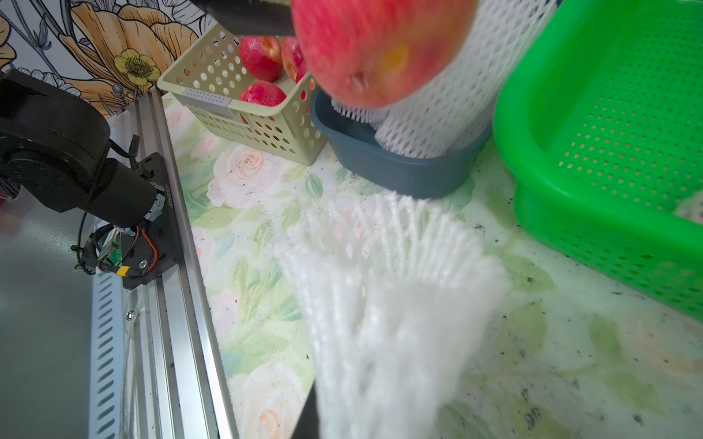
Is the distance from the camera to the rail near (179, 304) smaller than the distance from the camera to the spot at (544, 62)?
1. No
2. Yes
1. No
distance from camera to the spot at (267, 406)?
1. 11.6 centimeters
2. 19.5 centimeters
2. 19.5 centimeters
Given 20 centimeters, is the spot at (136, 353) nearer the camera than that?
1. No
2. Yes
1. No
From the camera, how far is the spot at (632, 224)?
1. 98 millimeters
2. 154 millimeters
1. 98 millimeters
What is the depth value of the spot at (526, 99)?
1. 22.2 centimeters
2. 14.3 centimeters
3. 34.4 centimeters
2. 14.3 centimeters
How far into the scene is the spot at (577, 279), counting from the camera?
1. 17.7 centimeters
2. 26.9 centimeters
1. 17.7 centimeters
